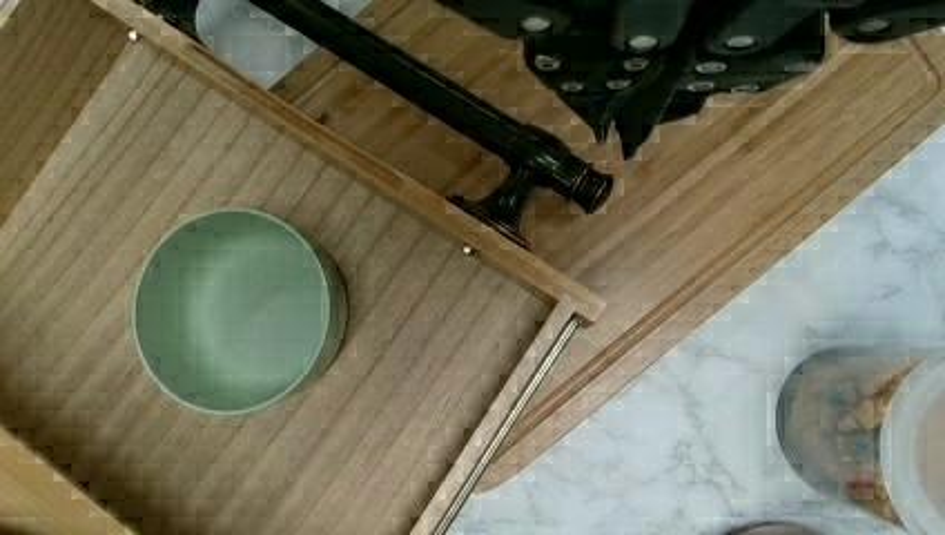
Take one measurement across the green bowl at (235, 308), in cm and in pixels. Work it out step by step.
True span ≈ 11.6 cm
Edges: (192, 221), (280, 398)
Apparent span = sqrt((280 - 192)^2 + (398 - 221)^2) = 198 px
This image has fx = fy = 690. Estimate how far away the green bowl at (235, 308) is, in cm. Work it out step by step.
Distance from the camera = focal length * true span / apparent span = 690 * 11.6 / 198 = 40.4 cm
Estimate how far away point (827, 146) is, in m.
0.425
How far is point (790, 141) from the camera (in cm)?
42.7
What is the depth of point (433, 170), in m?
0.443
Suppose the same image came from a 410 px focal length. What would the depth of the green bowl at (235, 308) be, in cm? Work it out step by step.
Distance from the camera = focal length * true span / apparent span = 410 * 11.6 / 198 = 24.0 cm
